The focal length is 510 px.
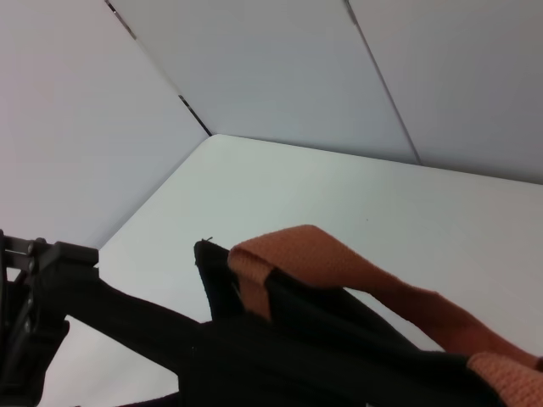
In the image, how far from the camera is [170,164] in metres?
0.81

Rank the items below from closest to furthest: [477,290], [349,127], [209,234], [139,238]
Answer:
[477,290]
[349,127]
[209,234]
[139,238]

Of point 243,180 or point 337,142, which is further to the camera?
point 243,180

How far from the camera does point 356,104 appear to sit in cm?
53.0

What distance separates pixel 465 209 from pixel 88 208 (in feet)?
1.72

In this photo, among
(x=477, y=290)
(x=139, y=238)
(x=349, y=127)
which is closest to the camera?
(x=477, y=290)

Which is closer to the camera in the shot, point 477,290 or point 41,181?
point 477,290

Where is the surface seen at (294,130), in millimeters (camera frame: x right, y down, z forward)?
(22, -96, 654)

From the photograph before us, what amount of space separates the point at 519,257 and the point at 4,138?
0.61 m

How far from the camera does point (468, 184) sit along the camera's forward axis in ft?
1.57

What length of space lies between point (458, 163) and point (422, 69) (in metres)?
0.12

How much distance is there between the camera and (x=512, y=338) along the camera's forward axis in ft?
1.18

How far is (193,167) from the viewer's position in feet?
2.58

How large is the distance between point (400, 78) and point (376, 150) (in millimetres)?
129

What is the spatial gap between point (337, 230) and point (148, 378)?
24.4 centimetres

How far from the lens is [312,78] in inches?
21.23

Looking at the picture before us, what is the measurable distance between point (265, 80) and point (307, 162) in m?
0.11

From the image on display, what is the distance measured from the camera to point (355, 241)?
19.75 inches

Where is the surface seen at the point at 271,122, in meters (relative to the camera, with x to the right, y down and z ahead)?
(-0.009, -0.109, 0.676)

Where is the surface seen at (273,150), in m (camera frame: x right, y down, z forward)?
(-0.005, -0.075, 0.700)

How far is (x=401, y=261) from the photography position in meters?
0.46

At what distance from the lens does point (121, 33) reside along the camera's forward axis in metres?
0.72

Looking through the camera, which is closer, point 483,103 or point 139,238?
point 483,103
